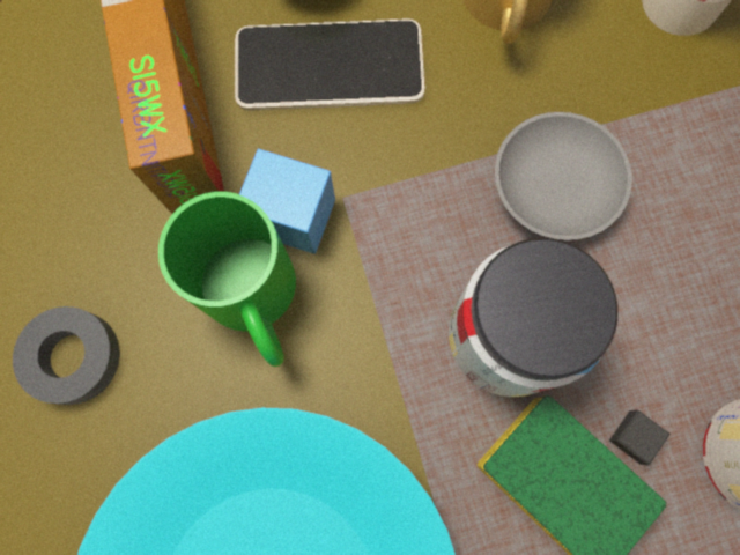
Input: What's the depth of the mug at pixel (228, 264) in this frame?
A. 142.8 cm B. 82.2 cm C. 27.2 cm D. 47.3 cm
Output: D
Input: How far off is the phone at pixel (328, 65) from whoever took this picture?
A. 77.4 cm B. 50.5 cm
Output: B
Input: Estimate how far from the lens the block at pixel (291, 198) is.
A. 43.1 cm B. 120.3 cm C. 72.0 cm D. 25.8 cm
Output: A
Input: How far do you reckon the phone at pixel (328, 65) is from the mug at pixel (228, 264)?
A. 17.1 cm B. 4.3 cm C. 8.5 cm D. 34.2 cm
Output: A
Input: how far away is the point at (339, 156) from the camera in this shot
A. 77.9 cm B. 49.6 cm C. 20.1 cm D. 31.6 cm
Output: B
Input: Find which of the point at (202, 471) and the point at (232, 66) lies farther from the camera.
A. the point at (232, 66) B. the point at (202, 471)
Output: A
